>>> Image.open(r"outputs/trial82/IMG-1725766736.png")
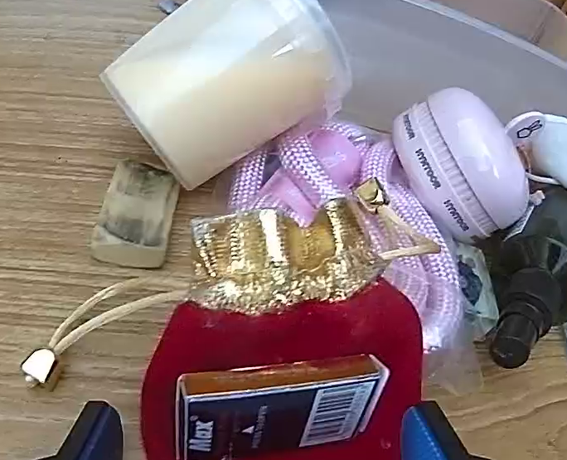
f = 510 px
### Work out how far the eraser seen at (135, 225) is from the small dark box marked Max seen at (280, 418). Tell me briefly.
Roughly 3.0 inches.

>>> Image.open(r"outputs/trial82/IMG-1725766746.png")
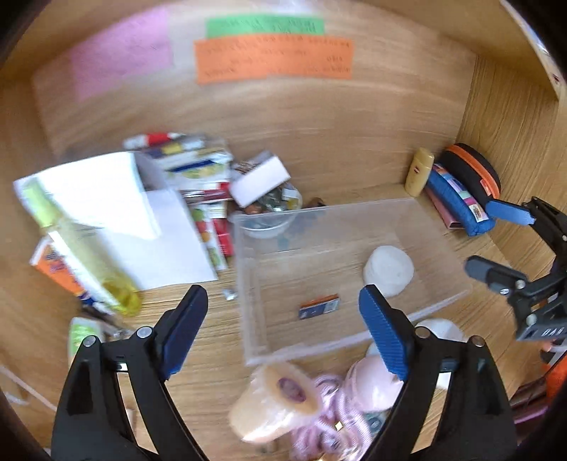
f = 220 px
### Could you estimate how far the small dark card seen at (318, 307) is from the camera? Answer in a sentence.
It's about 8.8 inches away.

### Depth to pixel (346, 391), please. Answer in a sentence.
The depth is 6.0 inches.

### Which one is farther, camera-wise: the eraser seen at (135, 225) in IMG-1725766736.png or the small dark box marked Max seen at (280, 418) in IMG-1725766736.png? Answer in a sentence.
That would be the eraser.

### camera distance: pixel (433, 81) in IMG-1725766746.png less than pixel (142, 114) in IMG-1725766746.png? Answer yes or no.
no

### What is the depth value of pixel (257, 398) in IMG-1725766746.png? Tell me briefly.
Depth: 4.7 inches.

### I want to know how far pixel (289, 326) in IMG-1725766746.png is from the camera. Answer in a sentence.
It's roughly 9.1 inches from the lens.

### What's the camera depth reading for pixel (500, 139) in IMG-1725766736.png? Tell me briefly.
Roughly 7.1 inches.

